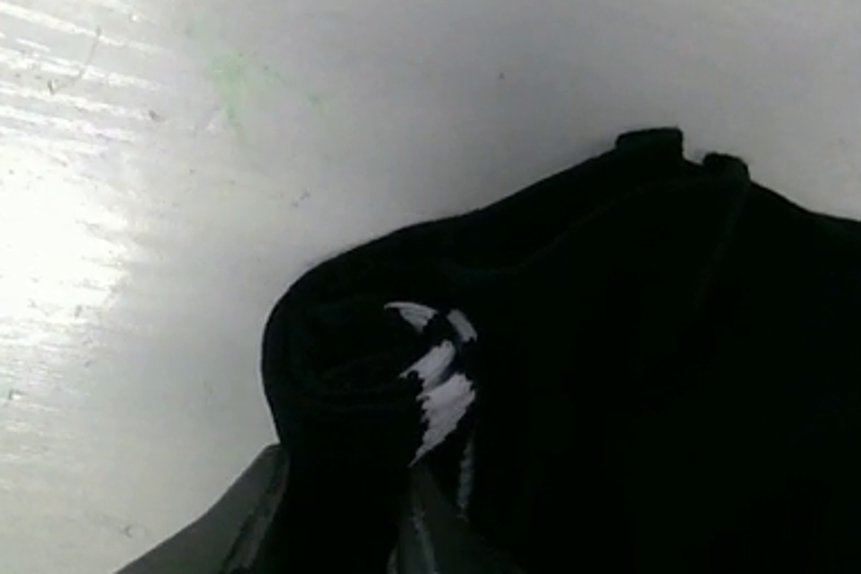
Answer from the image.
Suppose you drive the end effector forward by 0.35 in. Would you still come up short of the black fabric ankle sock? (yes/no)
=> yes
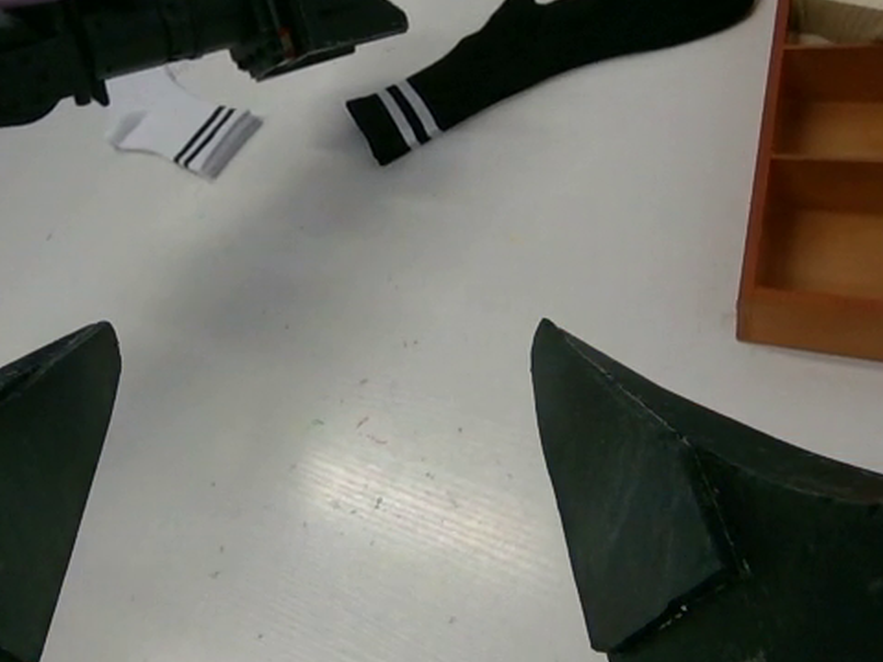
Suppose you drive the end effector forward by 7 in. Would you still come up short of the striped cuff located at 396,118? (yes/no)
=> yes
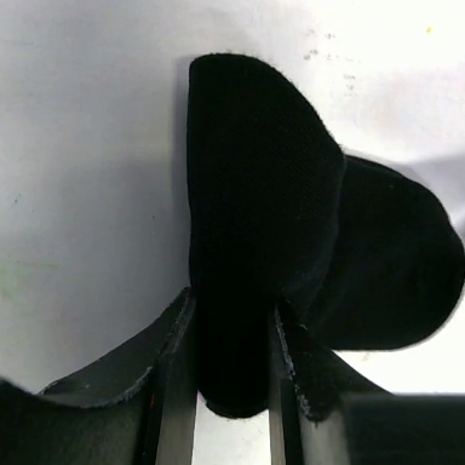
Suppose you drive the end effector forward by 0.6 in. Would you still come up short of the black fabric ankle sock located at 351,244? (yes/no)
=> yes
